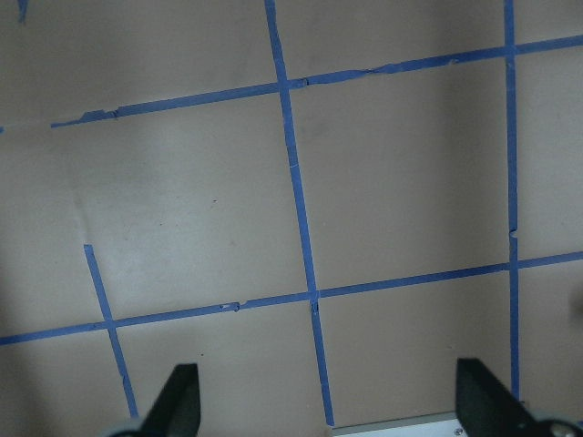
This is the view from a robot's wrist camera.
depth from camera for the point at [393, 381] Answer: 53.2 cm.
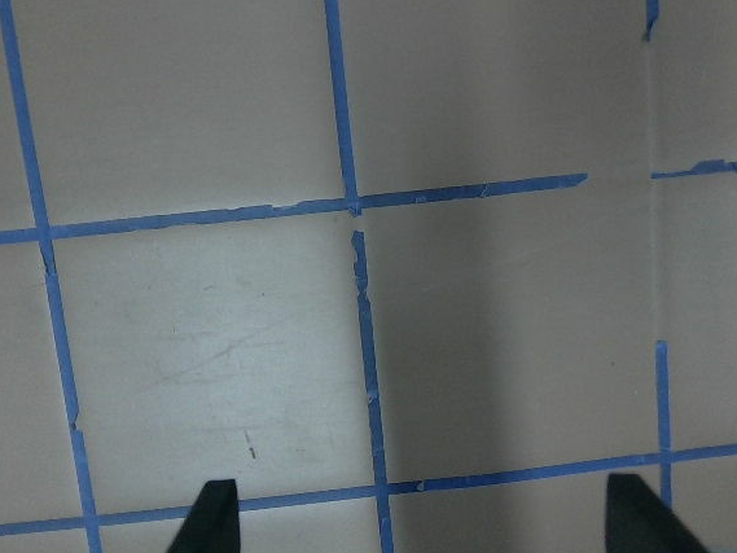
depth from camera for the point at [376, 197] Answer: 47.0 cm.
